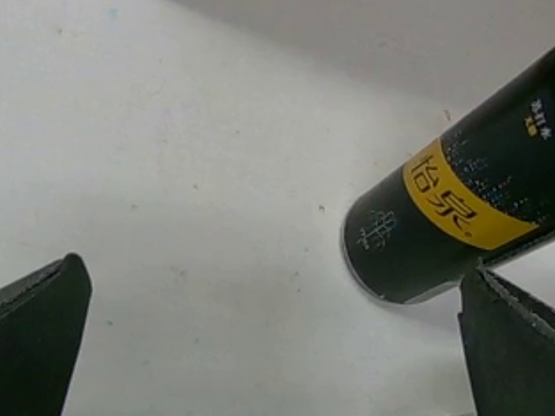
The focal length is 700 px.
Query: Is it more than 0.1 metres from the camera to pixel (431, 160)? (yes/no)
Result: Yes
Query: Could you estimate how much farther pixel (362, 39) is from the camera than pixel (513, 369)?
Result: The additional distance from the camera to pixel (362, 39), beyond pixel (513, 369), is 0.255 metres.
Query: farther from camera: pixel (538, 55) than pixel (27, 351)? (yes/no)
Result: Yes
Query: distance pixel (321, 200) and pixel (513, 369)
Result: Straight-line distance, pixel (321, 200) to pixel (513, 369): 0.212 metres.
Query: How far away from the viewer does pixel (321, 200) sit?
Result: Pixel (321, 200) sits 0.326 metres from the camera.
Query: Camera distance of pixel (116, 354)?
Result: The estimated depth of pixel (116, 354) from the camera is 0.264 metres.
